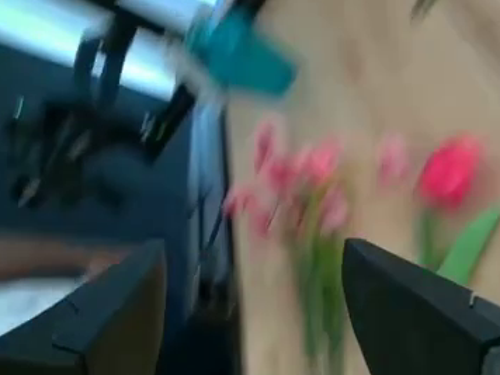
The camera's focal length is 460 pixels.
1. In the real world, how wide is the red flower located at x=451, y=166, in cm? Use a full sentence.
Width-wise, the red flower located at x=451, y=166 comes in at 3.4cm.
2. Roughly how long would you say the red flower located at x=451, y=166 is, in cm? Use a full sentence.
Measured along its longest side, the red flower located at x=451, y=166 is about 4.9cm.
